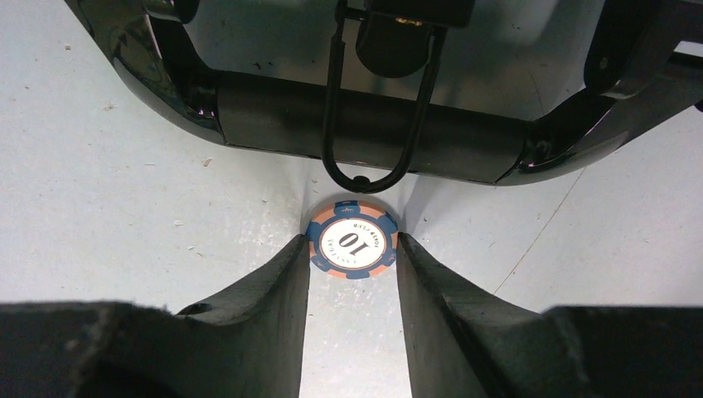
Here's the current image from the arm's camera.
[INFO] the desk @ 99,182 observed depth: 13.7 cm
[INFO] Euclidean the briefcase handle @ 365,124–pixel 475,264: 9.1 cm
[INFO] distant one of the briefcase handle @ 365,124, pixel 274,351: the briefcase handle @ 365,124
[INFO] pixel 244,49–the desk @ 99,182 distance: 8.1 cm
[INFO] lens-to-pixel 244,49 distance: 11.0 cm
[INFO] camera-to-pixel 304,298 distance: 11.8 cm
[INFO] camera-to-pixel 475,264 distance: 15.7 cm
